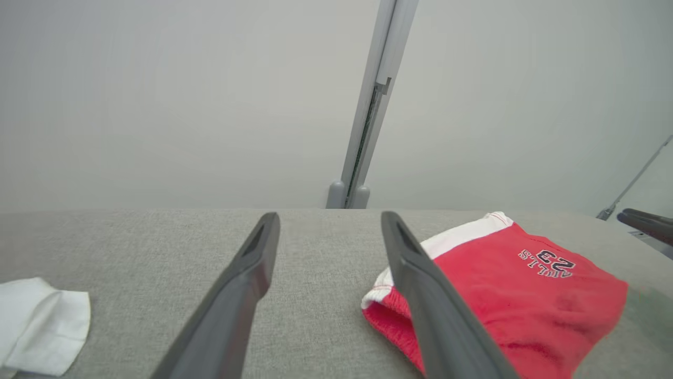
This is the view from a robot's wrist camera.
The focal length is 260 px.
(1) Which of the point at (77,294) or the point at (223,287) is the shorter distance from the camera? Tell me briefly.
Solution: Should be the point at (223,287).
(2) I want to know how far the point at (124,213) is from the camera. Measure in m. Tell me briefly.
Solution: About 0.282m.
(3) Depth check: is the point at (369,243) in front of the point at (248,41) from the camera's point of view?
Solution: Yes
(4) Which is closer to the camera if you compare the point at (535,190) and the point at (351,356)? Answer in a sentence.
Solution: I'd say the point at (351,356).
